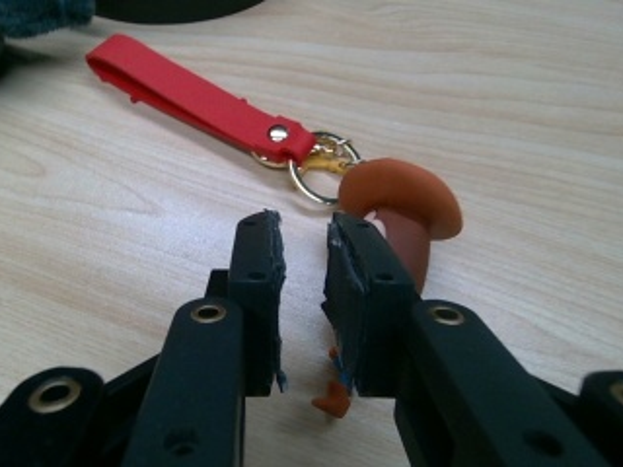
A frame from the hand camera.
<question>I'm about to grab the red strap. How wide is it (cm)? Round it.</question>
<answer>Roughly 2 centimeters.</answer>
